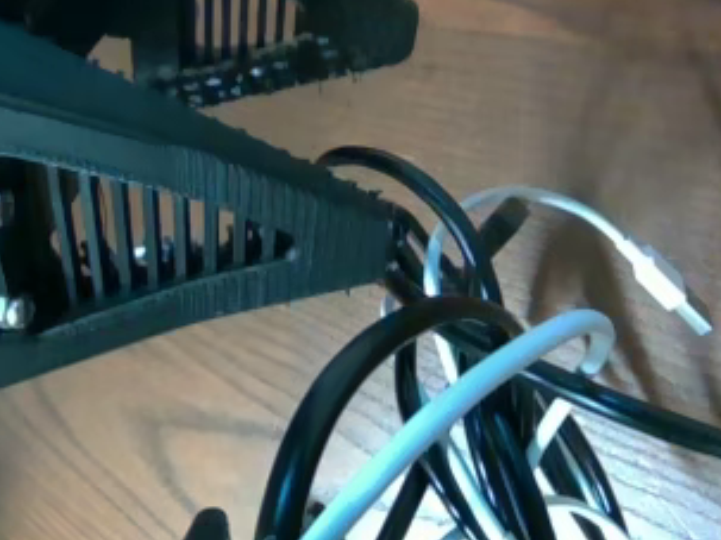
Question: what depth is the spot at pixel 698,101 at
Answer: 26.9 cm.

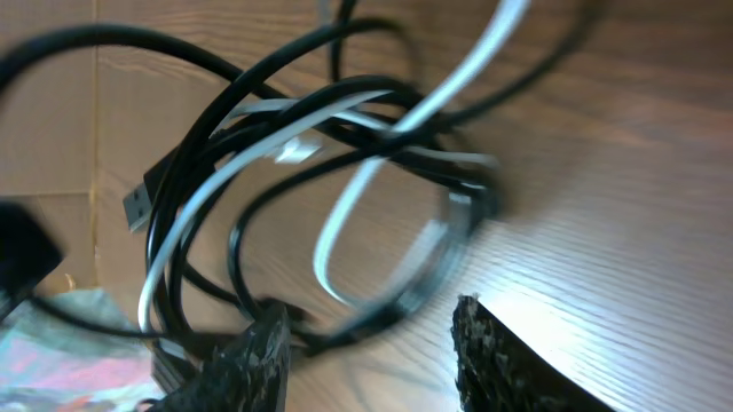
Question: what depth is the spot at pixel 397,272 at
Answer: 27.5 cm.

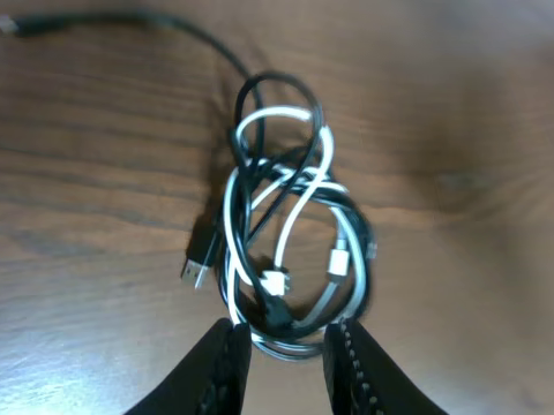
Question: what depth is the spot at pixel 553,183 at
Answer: 45.2 cm.

